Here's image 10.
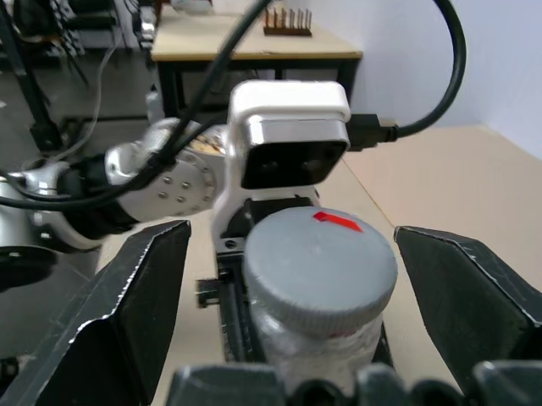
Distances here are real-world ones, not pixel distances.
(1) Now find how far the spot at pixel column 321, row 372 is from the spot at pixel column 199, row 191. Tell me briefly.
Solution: Best guess: 15.2 centimeters.
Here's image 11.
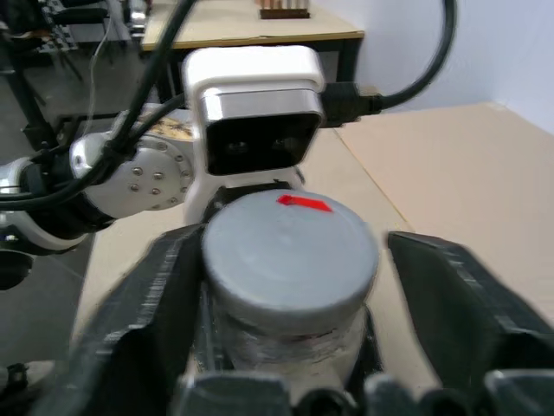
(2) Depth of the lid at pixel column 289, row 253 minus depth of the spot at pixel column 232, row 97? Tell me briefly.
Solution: Close to -2.5 centimeters.
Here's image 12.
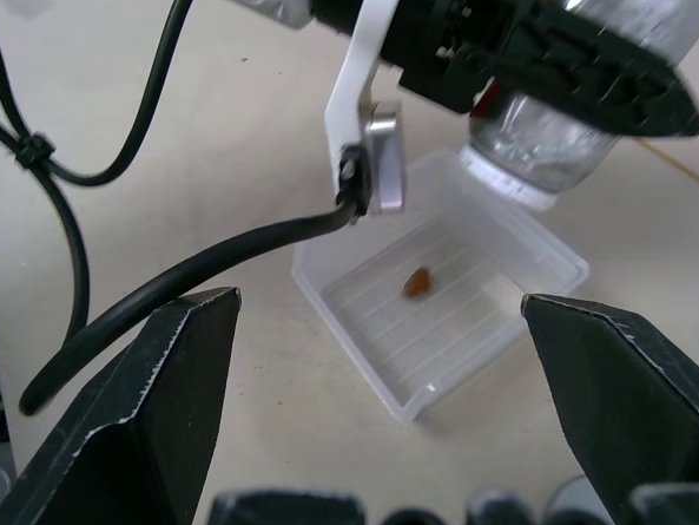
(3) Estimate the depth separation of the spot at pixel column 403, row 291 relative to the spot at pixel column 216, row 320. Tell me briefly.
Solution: About 15.9 centimeters.
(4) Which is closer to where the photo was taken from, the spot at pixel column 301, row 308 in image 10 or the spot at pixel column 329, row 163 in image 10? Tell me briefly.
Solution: Closer: the spot at pixel column 301, row 308 in image 10
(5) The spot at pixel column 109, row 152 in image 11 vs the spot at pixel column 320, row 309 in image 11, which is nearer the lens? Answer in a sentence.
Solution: The spot at pixel column 320, row 309 in image 11 is nearer.
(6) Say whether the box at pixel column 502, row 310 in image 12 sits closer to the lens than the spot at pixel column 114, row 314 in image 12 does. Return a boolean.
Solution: False
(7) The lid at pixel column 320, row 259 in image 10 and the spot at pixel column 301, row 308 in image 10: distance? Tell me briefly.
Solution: Around 1.8 centimeters, point to point.
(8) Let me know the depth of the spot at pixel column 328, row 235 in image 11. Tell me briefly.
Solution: Looks like 9.2 centimeters.
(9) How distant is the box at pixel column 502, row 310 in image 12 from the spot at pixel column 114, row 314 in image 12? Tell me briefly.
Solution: That's roughly 19.4 centimeters.
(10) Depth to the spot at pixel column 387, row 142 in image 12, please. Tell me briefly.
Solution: 14.0 centimeters, roughly.
